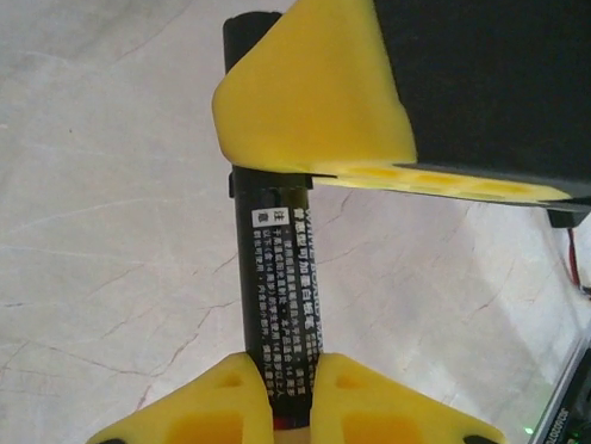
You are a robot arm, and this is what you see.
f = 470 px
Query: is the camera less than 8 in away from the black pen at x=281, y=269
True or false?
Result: true
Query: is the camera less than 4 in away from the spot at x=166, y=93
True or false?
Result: false
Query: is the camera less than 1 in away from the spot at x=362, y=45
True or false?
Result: false
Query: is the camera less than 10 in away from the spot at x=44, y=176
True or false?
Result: true
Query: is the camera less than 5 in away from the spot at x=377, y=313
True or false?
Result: false
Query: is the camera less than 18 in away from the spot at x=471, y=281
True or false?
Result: true
